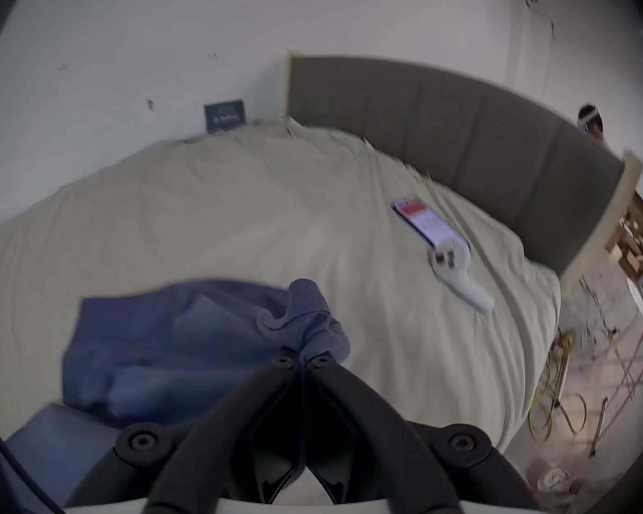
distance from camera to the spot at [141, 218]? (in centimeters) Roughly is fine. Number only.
35

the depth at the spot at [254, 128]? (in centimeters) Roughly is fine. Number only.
78

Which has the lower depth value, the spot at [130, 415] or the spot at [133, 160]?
spot at [130, 415]

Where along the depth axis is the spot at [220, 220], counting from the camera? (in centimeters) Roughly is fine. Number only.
37

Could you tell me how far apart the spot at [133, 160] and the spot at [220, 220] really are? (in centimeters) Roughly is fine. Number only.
57

